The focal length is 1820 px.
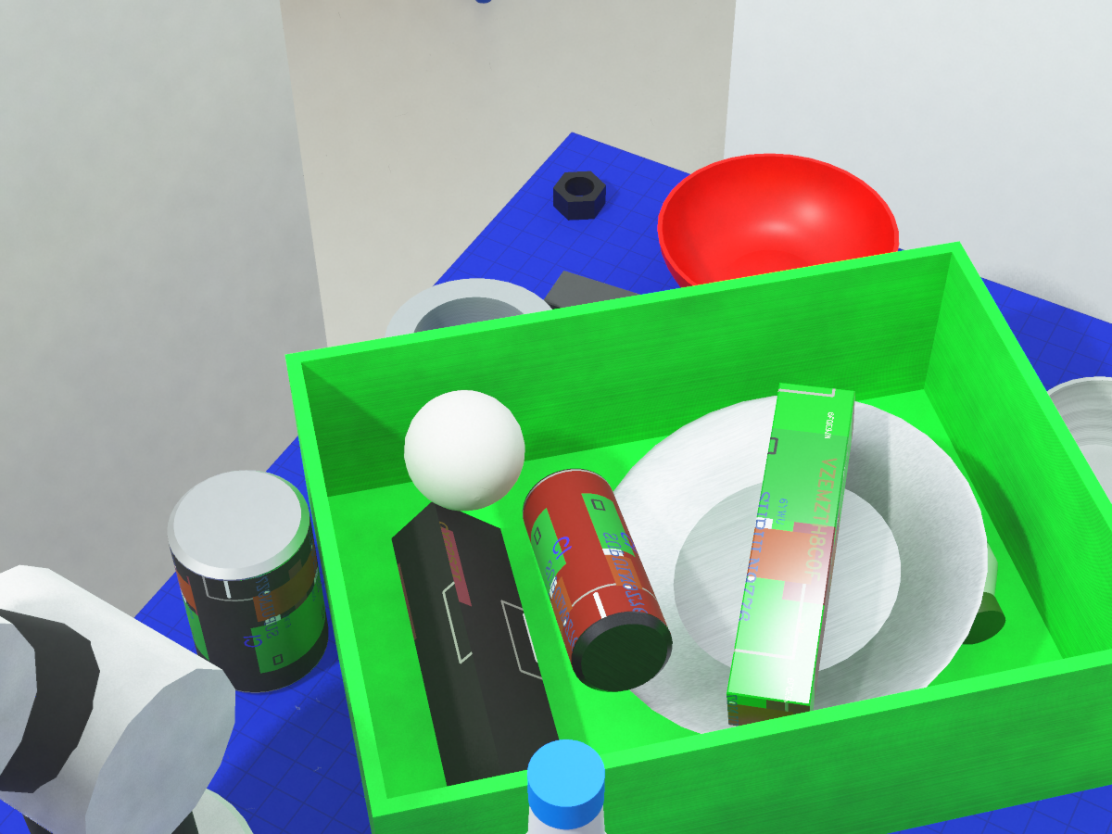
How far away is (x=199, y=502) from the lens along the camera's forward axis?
0.956 metres

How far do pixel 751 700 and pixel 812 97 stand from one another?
819 millimetres

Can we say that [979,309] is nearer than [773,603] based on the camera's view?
No

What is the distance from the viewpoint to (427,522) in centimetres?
101.1

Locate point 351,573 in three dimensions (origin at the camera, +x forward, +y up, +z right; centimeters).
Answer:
(105.9, -9.1, -11.9)

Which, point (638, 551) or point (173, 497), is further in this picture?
point (173, 497)

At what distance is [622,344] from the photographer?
41.79 inches

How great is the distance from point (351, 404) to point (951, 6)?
0.691 m

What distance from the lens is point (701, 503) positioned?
1055mm

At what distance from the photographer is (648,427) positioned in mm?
1120

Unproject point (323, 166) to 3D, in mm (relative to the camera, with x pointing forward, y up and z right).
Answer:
(2661, 366, -339)

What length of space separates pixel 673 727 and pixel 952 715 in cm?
17.2

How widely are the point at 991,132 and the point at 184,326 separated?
0.690m

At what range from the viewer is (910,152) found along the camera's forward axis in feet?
5.215

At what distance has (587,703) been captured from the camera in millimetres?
996

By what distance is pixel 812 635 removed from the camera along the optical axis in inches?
36.52

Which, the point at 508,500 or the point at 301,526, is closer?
the point at 301,526
